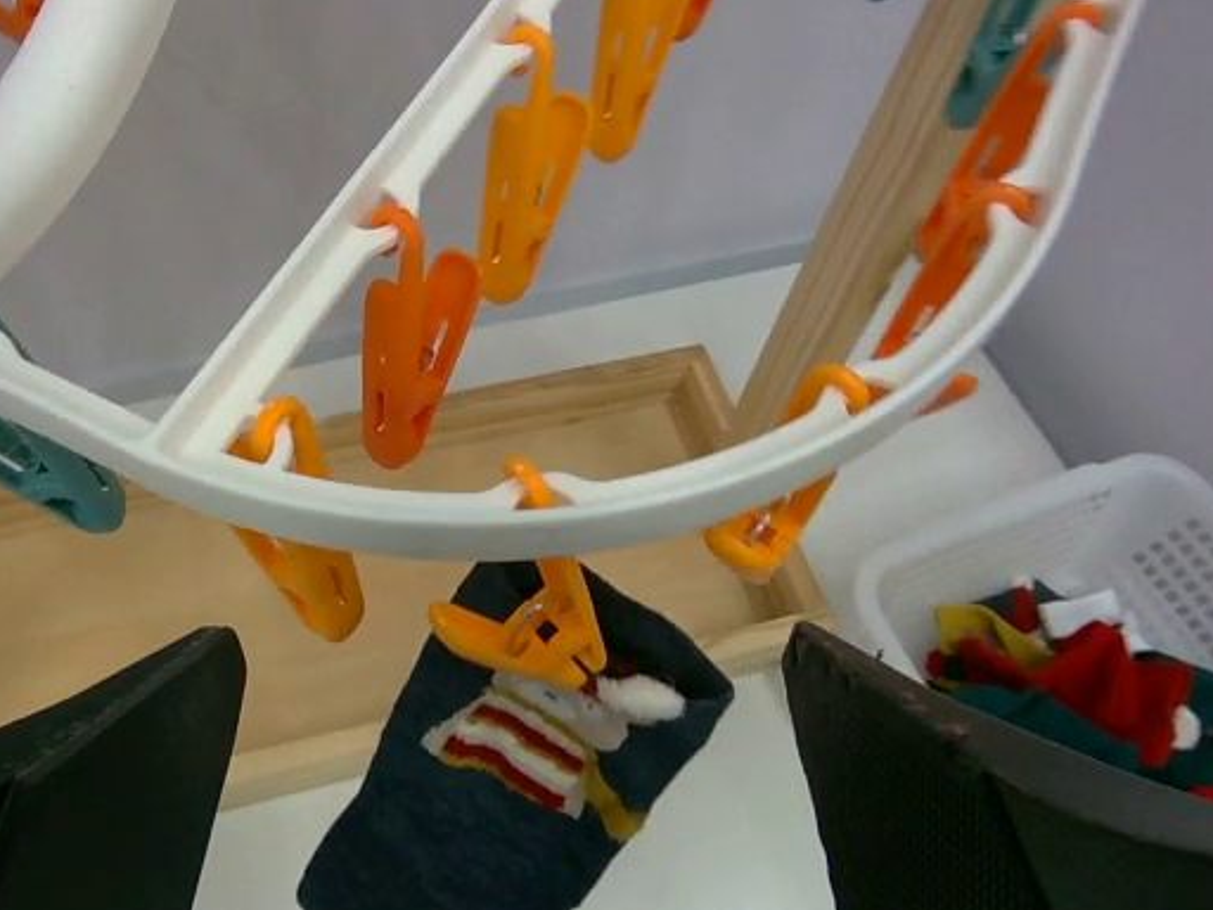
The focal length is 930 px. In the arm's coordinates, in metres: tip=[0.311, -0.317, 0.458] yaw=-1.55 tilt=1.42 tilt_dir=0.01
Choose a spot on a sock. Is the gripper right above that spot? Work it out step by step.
Sock: at (503, 790)
Spot straight below the gripper: (469, 850)
Gap right in the picture ≈ 0.008 m
Gap up in the picture ≈ 0.013 m
Picture right, in the arm's axes = (cos(yaw), sin(yaw)) = (cos(-1.55), sin(-1.55)) = (0.021, -1.000)
Picture up, in the arm's axes = (-sin(yaw), cos(yaw)) = (1.000, 0.021)
Move = gap right × picture right + gap up × picture up = 0.008 × (0.021, -1.000) + 0.013 × (1.000, 0.021) = (0.013, -0.008) m
Target = tip + move = (0.311, -0.317) + (0.013, -0.008) = (0.324, -0.325) m
Distance to move = √(0.013² + (-0.008)²) = 0.015 m
Lined up (within 0.02 m)? 0.015 < 0.02, so yes
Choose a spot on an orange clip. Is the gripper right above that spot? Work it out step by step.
Orange clip: at (567, 652)
Spot straight below the gripper: (469, 850)
Gap right in the picture ≈ 0.021 m
Gap up in the picture ≈ 0.033 m
Picture right, in the arm's axes = (cos(yaw), sin(yaw)) = (cos(-1.55), sin(-1.55)) = (0.021, -1.000)
Picture up, in the arm's axes = (-sin(yaw), cos(yaw)) = (1.000, 0.021)
Move = gap right × picture right + gap up × picture up = 0.021 × (0.021, -1.000) + 0.033 × (1.000, 0.021) = (0.033, -0.020) m
Target = tip + move = (0.311, -0.317) + (0.033, -0.020) = (0.344, -0.337) m
Distance to move = √(0.033² + (-0.020)²) = 0.039 m
Lined up (within 0.02 m)? 0.039 ≥ 0.02, so no
